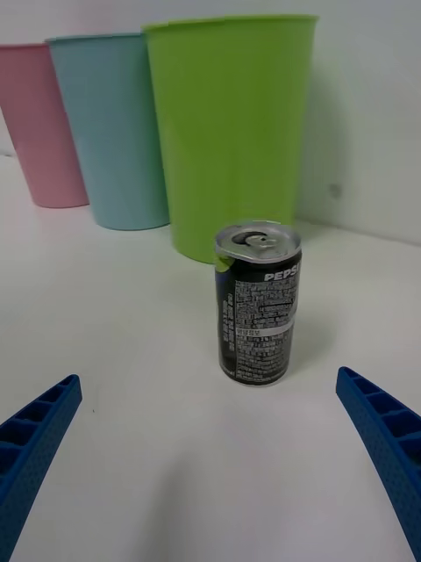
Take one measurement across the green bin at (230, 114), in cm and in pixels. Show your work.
Physical size ~ 14.0 cm
Edge pixels: (161, 144), (301, 133)
Apparent size = sqrt((301 - 161)**2 + (144 - 133)**2) = 140 px
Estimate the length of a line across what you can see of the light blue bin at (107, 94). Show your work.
Physical size ~ 21.8 cm
Edge pixels: (96, 36), (123, 229)
Apparent size = sqrt((123 - 96)**2 + (229 - 36)**2) = 195 px
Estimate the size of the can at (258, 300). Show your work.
Physical size ~ 11.1 cm
Edge pixels: (258, 221), (258, 385)
Apparent size = 385 - 221 = 164 px
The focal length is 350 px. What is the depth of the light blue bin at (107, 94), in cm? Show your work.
Distance from the camera = focal length * physical size / apparent size = 350 * 21.8 / 195 = 39.1 cm
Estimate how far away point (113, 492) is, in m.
0.186
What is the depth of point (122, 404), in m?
0.234
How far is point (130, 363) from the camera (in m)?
0.267
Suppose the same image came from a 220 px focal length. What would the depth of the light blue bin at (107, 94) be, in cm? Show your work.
Distance from the camera = focal length * physical size / apparent size = 220 * 21.8 / 195 = 24.6 cm
